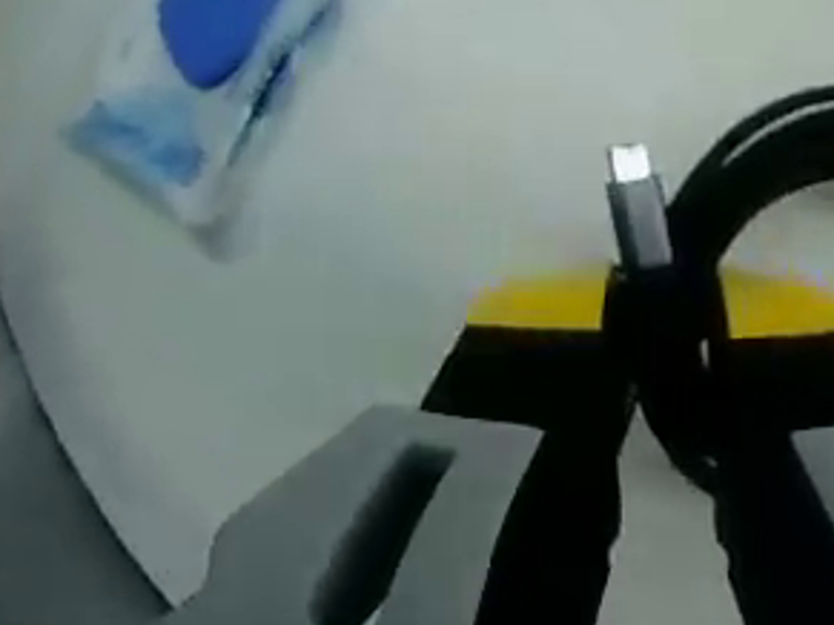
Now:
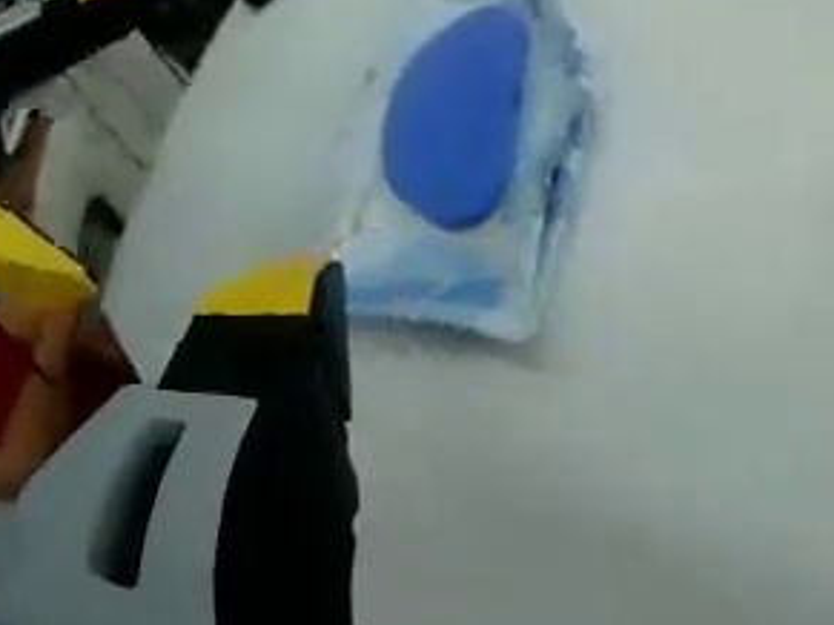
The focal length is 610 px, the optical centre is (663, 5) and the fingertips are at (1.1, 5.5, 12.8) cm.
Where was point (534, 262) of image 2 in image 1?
[229, 151]
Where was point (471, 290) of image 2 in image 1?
[176, 157]
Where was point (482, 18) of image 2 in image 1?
out of view
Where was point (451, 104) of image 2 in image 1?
out of view
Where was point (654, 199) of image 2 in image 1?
[373, 125]
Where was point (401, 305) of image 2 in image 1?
[120, 149]
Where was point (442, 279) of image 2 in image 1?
[161, 135]
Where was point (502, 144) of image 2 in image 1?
[257, 13]
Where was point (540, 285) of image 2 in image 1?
[231, 175]
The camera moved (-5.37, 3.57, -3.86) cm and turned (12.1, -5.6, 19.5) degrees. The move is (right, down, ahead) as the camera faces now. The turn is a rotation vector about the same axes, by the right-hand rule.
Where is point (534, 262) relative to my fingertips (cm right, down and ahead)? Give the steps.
In image 1: (229, 151)
Lens distortion: too large to triangulate
Depth by eye ≈ 19.3 cm
Right of the camera ≈ -4.4 cm
Down from the camera ≈ 8.8 cm
From the fingertips = (right, down, depth) − fingertips = (-4.4, 8.8, 19.3) − (1.1, 5.5, 12.8) = (-5.5, 3.3, 6.5) cm
Is that point where the fingertips would close? no
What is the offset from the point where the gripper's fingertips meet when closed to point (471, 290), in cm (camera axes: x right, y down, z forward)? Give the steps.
In image 1: (176, 157)
Lens distortion: too large to triangulate
Depth by eye ≈ 19.0 cm
Right of the camera ≈ -6.7 cm
Down from the camera ≈ 10.0 cm
From the fingertips = (right, down, depth) − fingertips = (-6.7, 10.0, 19.0) − (1.1, 5.5, 12.8) = (-7.8, 4.5, 6.2) cm
Is that point where the fingertips would close? no
